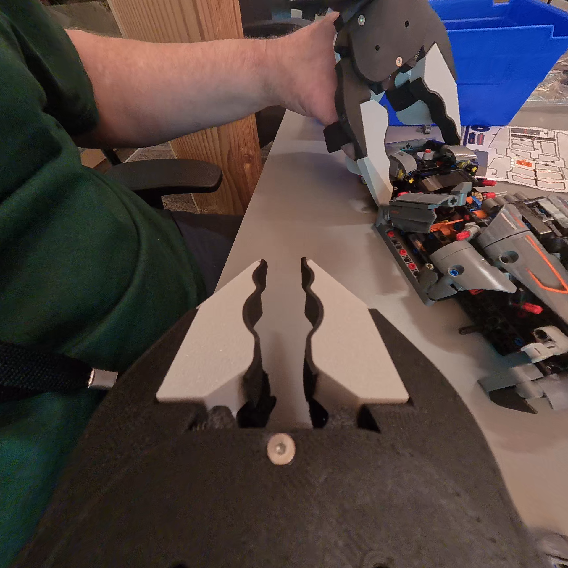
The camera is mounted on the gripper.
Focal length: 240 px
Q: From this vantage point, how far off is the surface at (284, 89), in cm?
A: Approx. 23.8 cm
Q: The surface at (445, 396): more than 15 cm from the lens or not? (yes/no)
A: No
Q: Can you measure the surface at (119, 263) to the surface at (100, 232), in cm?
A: Approx. 2.3 cm
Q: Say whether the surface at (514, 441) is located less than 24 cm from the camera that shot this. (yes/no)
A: Yes
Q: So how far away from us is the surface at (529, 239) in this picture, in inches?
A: Approx. 5.6 in
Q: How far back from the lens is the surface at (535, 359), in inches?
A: Approx. 5.0 in
